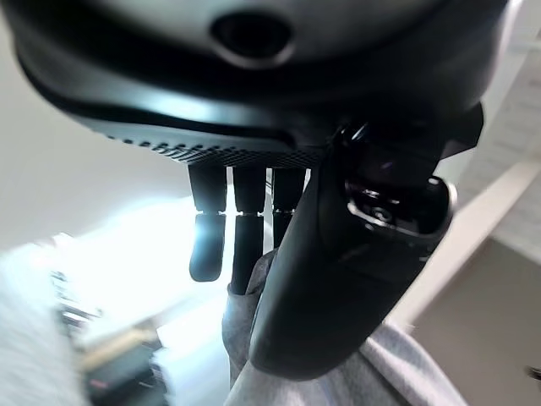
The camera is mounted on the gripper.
When pixel (237,167) and pixel (467,121) are compared by distance to the camera, the closer is pixel (467,121).
Between pixel (354,130) and pixel (114,25), the distance is 0.050 m.
Measured from the camera, pixel (354,130) is 0.061 m away.
Pixel (359,361) has a depth from the camera of 0.106 m.
In the depth comparison of pixel (267,391) and pixel (281,225), the closer one is pixel (267,391).
Pixel (114,25) lies at roughly 0.041 m from the camera.
